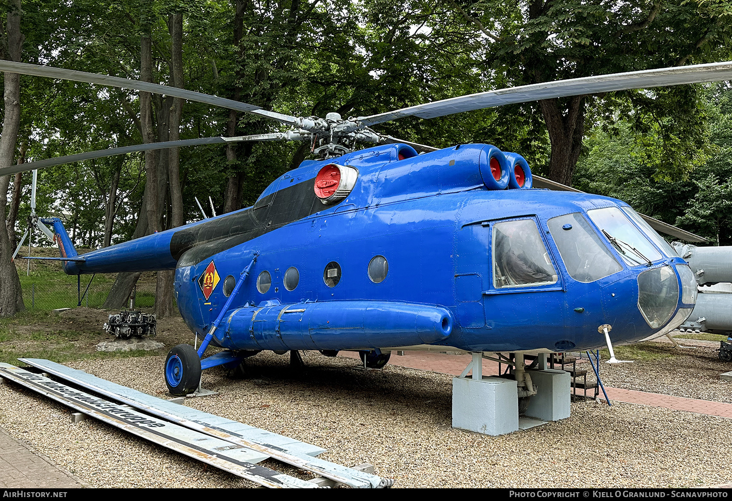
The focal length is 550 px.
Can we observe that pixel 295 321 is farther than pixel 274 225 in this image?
No

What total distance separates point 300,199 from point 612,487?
255 inches

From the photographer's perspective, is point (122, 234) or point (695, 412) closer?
point (695, 412)

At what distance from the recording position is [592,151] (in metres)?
40.7

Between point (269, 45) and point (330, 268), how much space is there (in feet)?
39.8

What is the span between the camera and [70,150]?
28.8 meters

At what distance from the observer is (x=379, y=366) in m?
11.6

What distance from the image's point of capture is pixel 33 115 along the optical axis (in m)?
23.1

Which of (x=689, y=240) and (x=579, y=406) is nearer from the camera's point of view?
(x=579, y=406)

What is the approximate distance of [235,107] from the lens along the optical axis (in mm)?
8508

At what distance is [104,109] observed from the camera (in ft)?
82.9

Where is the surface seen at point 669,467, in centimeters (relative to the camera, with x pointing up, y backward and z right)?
(-241, -611, 338)

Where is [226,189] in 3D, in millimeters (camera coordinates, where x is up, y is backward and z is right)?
(2466, -22094, -5630)

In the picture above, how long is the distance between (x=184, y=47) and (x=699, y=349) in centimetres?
2318

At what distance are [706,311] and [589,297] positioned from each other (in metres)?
9.93

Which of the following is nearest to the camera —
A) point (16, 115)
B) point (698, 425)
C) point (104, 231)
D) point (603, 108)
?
point (698, 425)

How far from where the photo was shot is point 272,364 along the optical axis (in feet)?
43.1

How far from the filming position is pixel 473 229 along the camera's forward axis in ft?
23.2

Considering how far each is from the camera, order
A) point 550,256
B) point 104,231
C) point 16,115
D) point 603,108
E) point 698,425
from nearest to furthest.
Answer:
point 550,256 < point 698,425 < point 16,115 < point 603,108 < point 104,231

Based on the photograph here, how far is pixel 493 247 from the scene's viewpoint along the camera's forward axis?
22.6 feet

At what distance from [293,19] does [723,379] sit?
1695cm

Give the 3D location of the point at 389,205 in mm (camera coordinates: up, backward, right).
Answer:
(673, -8180, 353)

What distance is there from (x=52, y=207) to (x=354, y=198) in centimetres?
4517
